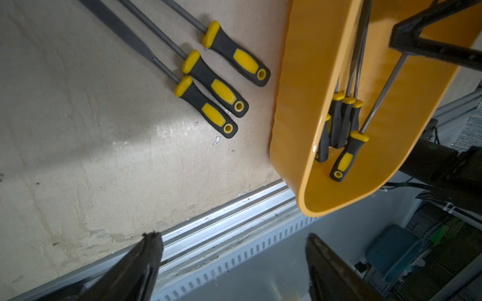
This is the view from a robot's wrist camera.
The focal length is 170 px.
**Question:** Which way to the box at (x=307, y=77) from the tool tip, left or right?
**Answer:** Right.

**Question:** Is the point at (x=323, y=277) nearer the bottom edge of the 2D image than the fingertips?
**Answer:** Yes.

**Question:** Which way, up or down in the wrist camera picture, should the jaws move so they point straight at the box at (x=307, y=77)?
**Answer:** Up.

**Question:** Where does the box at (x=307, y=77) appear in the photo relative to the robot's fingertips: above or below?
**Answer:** Above.

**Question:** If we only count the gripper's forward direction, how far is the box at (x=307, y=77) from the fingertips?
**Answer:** 6 centimeters.

